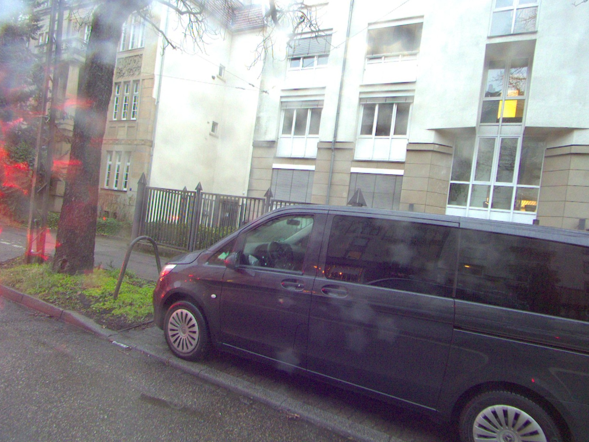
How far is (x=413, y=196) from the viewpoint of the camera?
13.6 metres

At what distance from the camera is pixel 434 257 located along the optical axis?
2.90 meters

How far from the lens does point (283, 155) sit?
16569 mm

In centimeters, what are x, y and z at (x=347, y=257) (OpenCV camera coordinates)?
(48, 31, 325)

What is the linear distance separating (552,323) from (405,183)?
11724 mm

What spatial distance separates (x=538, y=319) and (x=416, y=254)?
0.93m

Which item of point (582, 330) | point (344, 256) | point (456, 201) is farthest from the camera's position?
point (456, 201)

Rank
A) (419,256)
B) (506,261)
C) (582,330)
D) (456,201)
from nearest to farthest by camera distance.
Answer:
(582,330), (506,261), (419,256), (456,201)

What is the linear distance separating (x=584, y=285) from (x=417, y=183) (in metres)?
11.6

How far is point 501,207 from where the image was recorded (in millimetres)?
14700

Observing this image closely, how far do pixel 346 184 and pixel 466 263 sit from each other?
12.2 m

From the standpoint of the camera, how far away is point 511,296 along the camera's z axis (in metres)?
2.62

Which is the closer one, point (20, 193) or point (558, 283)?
point (558, 283)

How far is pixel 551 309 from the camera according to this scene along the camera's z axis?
2504mm

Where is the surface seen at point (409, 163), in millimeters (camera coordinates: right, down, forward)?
(4373, -2092, 13688)

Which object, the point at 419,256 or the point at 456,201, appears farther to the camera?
the point at 456,201

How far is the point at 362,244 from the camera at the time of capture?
317cm

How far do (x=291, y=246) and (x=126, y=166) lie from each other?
19441 mm

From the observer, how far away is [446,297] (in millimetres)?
2697

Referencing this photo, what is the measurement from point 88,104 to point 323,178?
9.99m

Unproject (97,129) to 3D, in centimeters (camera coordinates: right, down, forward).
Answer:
(-357, -159, 670)

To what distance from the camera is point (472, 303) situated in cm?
272

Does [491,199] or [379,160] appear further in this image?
[379,160]
